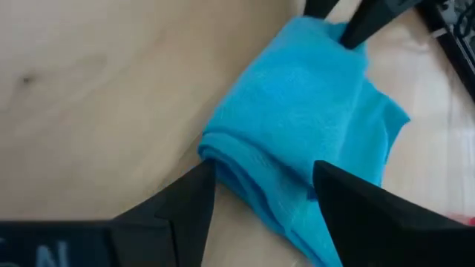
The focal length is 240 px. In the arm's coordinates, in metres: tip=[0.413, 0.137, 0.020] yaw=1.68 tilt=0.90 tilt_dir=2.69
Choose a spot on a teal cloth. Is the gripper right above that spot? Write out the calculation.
Teal cloth: pixel (304, 112)
Going straight down, the gripper lands at: (258, 176)
Error right in the image ~ 0.026 m
Error up in the image ~ 0.036 m
Image right, in the arm's axes = (cos(yaw), sin(yaw)) = (cos(1.68), sin(1.68)) = (-0.109, 0.994)
Image up, in the arm's axes = (-sin(yaw), cos(yaw)) = (-0.994, -0.109)
Move = error right * image right + error up * image up = 0.026 * (-0.109, 0.994) + 0.036 * (-0.994, -0.109) = (-0.039, 0.022) m
Target = tip + move = (0.413, 0.137) + (-0.039, 0.022) = (0.374, 0.159) m
Length of the move = sqrt((-0.039)**2 + 0.022**2) = 0.045 m
Lined up (within 0.02 m)? 0.045 >= 0.02, so no
